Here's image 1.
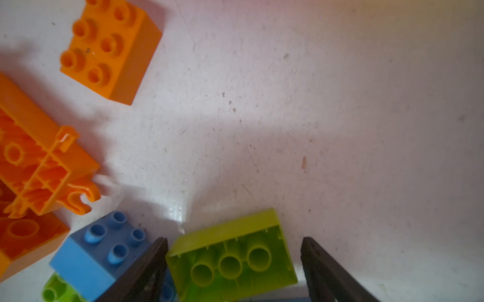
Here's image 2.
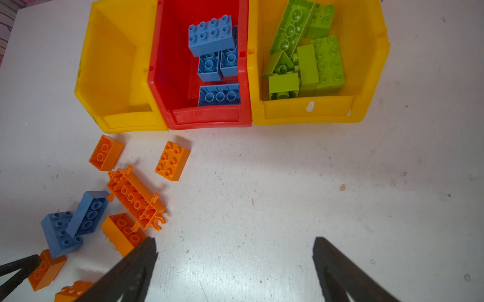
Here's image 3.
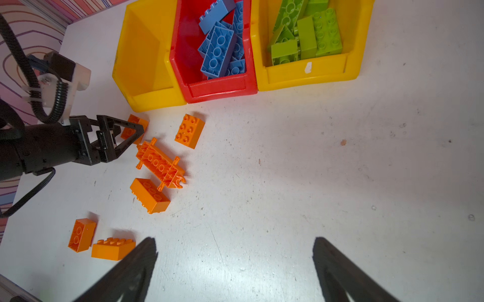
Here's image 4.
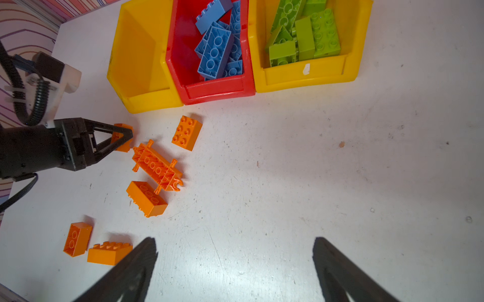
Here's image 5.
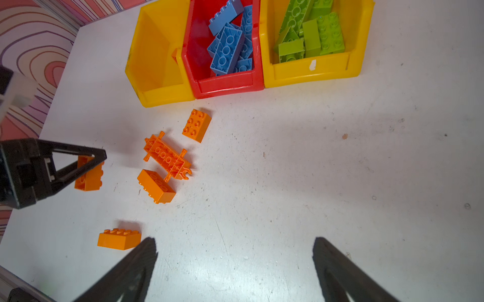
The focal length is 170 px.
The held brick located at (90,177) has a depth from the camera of 27.6 centimetres.
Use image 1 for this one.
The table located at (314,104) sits 10.3 centimetres from the camera.
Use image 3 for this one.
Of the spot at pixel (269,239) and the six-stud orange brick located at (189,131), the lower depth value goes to the spot at pixel (269,239).
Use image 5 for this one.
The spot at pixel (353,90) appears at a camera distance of 23.7 centimetres.
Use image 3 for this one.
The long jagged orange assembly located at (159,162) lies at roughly 28.8 centimetres from the camera.
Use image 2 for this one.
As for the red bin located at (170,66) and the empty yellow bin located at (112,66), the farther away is the empty yellow bin.
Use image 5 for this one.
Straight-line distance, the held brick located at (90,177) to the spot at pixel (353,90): 42.0 centimetres.
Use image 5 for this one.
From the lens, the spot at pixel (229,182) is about 26.8 centimetres away.
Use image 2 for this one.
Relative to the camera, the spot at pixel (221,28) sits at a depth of 22.6 centimetres.
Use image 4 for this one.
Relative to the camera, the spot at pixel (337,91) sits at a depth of 22.9 centimetres.
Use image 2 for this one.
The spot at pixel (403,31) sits 21.3 centimetres from the camera.
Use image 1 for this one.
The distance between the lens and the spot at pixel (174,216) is 11.3 centimetres.
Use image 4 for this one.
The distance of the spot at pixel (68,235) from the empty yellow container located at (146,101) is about 28.6 centimetres.
